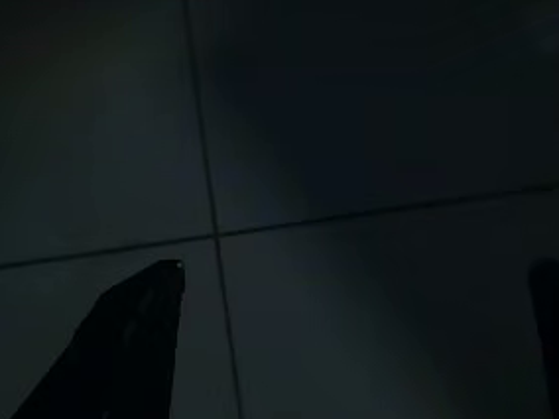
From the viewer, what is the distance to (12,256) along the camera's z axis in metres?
0.708

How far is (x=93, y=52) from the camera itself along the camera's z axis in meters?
0.757

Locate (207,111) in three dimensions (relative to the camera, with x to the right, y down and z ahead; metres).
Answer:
(-0.065, -0.090, 0.726)

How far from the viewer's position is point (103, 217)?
2.323ft

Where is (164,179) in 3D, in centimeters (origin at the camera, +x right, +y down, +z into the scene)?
(-10.2, -2.7, 71.2)

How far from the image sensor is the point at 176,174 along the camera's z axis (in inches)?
28.05

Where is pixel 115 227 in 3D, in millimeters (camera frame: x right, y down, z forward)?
(-143, 15, 704)

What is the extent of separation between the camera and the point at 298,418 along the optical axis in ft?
2.145

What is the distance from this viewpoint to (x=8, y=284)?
0.701 metres

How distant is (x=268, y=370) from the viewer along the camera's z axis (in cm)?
66.3

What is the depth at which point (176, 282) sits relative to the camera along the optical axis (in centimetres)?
10.3

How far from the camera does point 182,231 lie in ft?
2.289
